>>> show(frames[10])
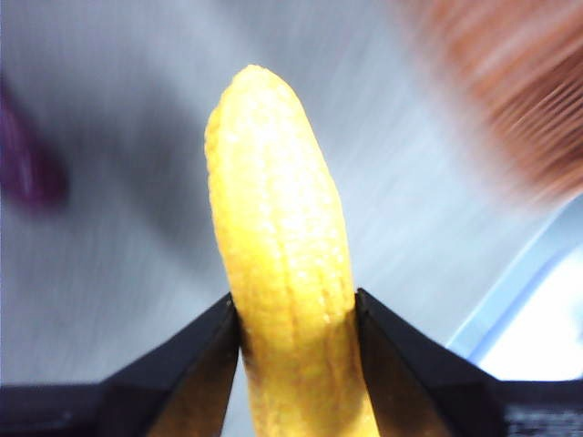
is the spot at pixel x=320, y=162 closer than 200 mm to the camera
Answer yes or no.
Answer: Yes.
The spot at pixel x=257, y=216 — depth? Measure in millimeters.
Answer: Measured from the camera, the spot at pixel x=257, y=216 is 105 mm away.
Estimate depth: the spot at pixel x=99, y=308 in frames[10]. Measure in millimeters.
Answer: The depth of the spot at pixel x=99, y=308 in frames[10] is 268 mm.
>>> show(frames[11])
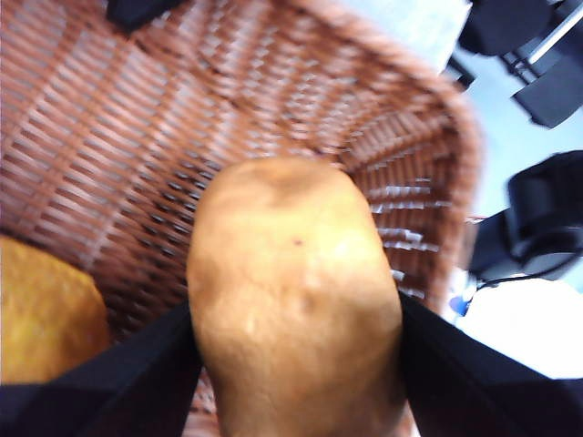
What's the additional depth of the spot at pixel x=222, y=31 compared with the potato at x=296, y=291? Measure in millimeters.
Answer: In this image, the spot at pixel x=222, y=31 is behind the potato at x=296, y=291 by roughly 115 mm.
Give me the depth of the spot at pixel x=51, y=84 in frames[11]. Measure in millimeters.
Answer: Looking through the camera, the spot at pixel x=51, y=84 in frames[11] is about 197 mm away.
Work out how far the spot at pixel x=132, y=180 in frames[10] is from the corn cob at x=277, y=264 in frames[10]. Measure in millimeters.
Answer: The spot at pixel x=132, y=180 in frames[10] and the corn cob at x=277, y=264 in frames[10] sit about 217 mm from each other.
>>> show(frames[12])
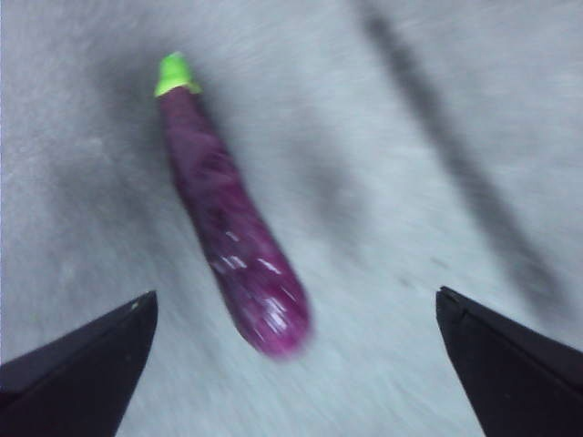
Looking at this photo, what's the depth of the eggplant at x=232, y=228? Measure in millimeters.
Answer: The camera is separated from the eggplant at x=232, y=228 by 201 mm.
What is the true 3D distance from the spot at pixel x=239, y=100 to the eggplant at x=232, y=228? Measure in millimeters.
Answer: The Euclidean distance from the spot at pixel x=239, y=100 to the eggplant at x=232, y=228 measures 93 mm.
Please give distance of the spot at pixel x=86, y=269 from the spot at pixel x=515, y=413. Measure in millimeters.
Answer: Measured point to point, the spot at pixel x=86, y=269 and the spot at pixel x=515, y=413 are 205 mm apart.
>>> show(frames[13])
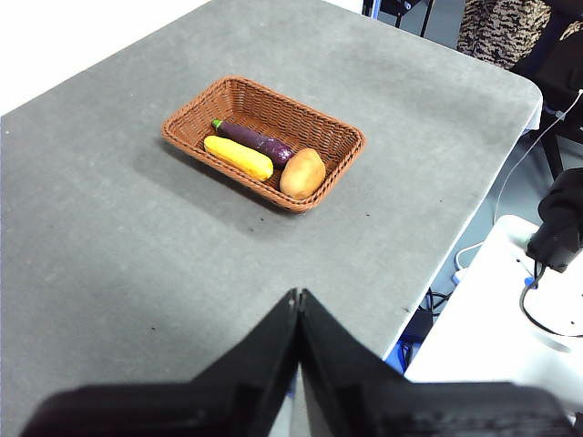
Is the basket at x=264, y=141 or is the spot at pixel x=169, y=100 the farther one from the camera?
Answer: Given the basket at x=264, y=141 and the spot at pixel x=169, y=100, the farther one from the lens is the spot at pixel x=169, y=100.
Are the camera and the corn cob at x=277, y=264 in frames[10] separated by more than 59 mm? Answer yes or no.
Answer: Yes.
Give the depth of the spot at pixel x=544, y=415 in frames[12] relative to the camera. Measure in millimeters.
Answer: The camera sees the spot at pixel x=544, y=415 in frames[12] at a depth of 78 mm.
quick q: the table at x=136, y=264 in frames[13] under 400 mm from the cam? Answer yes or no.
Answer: No.
